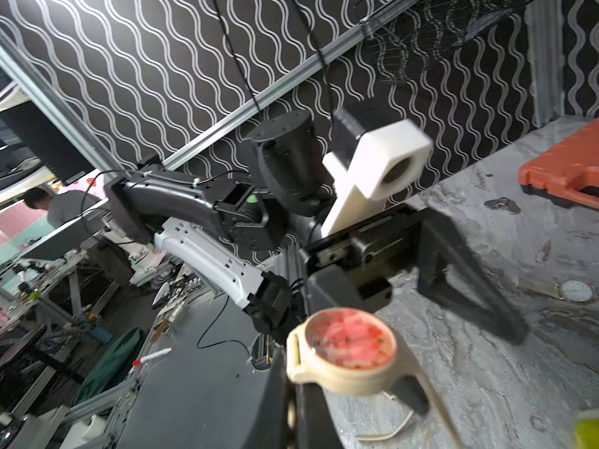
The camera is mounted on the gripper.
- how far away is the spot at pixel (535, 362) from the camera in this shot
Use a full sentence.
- Along the camera's viewing axis, the spot at pixel (535, 362) is 32.3 centimetres out.
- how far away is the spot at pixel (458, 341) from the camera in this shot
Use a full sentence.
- Along the camera's viewing axis, the spot at pixel (458, 341) is 38.2 centimetres out.
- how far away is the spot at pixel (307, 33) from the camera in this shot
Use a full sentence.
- Along the camera's viewing axis, the spot at pixel (307, 33) is 53.9 centimetres out.
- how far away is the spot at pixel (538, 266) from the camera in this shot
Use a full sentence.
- Along the camera's viewing axis, the spot at pixel (538, 266) is 40.2 centimetres out.
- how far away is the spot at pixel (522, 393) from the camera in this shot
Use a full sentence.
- Along the camera's viewing axis, the spot at pixel (522, 393) is 31.0 centimetres out.
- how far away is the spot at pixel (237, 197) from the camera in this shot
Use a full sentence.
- Along the camera's viewing axis, the spot at pixel (237, 197) is 31.0 centimetres out.
